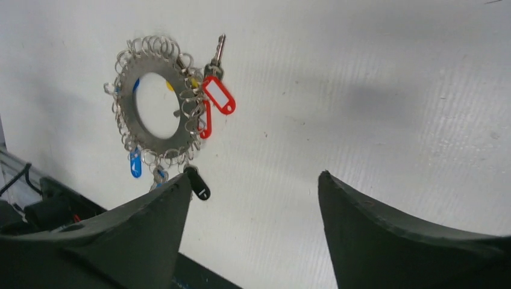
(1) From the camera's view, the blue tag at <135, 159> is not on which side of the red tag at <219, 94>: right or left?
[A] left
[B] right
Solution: [B] right
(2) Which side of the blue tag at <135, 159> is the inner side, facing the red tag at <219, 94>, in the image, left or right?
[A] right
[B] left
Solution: [A] right
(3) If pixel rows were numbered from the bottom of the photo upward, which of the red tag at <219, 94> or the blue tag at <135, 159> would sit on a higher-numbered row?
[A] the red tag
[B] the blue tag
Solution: [A] the red tag
